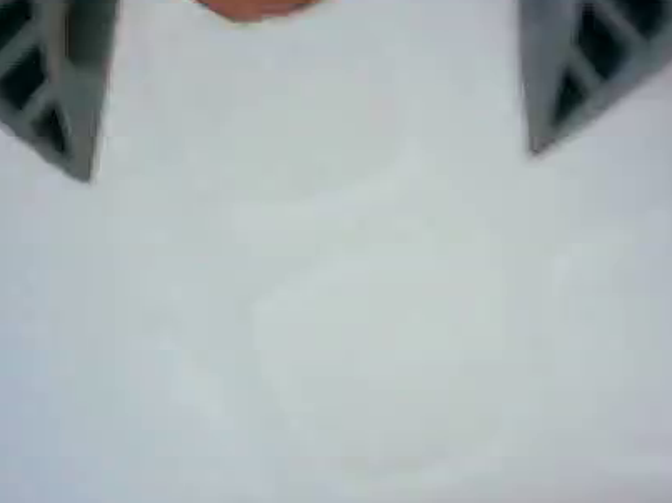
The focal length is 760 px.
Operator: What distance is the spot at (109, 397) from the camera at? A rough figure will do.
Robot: around 0.27 meters
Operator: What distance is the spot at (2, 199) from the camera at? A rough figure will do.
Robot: around 0.27 meters
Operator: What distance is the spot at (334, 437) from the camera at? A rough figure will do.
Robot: around 0.27 meters
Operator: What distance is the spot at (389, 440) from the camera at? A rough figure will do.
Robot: around 0.26 meters
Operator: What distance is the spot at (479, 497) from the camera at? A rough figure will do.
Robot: around 0.27 meters
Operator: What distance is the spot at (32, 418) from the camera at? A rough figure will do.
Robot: around 0.26 meters
